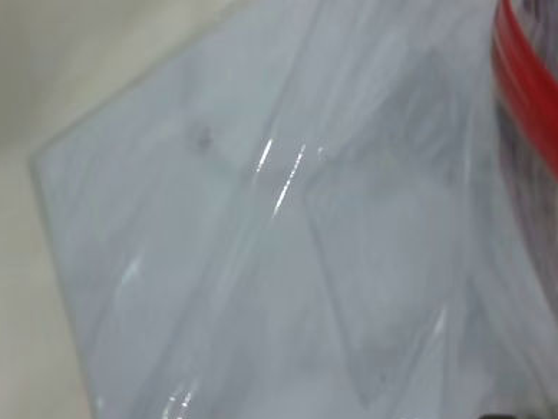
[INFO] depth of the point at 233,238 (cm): 34
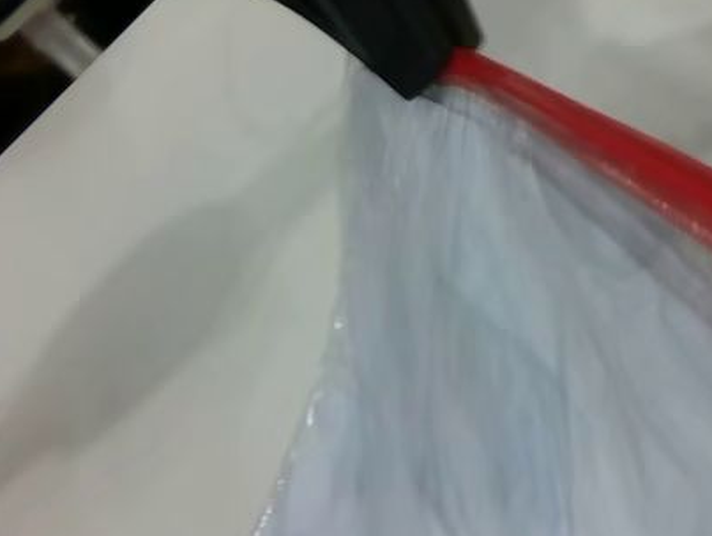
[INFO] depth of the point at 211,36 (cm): 67
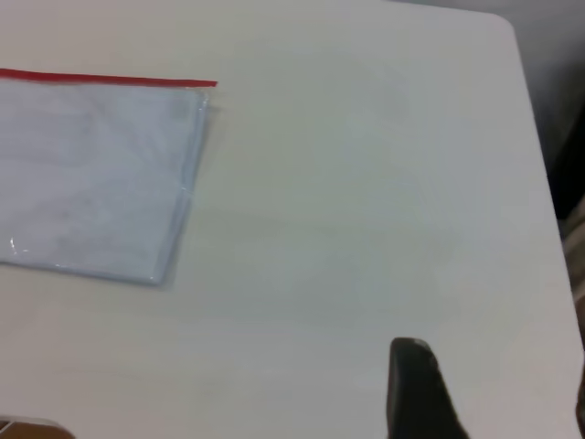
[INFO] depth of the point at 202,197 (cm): 56
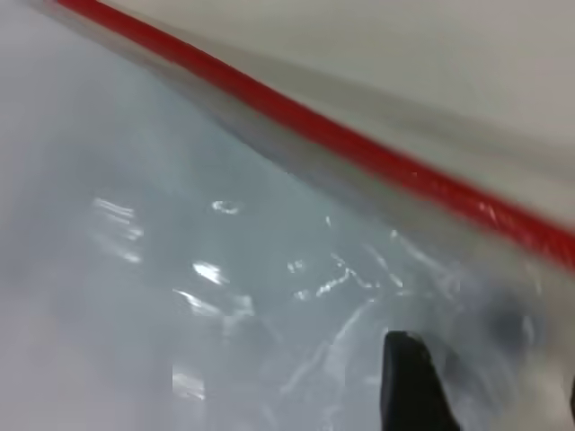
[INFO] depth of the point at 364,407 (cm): 17
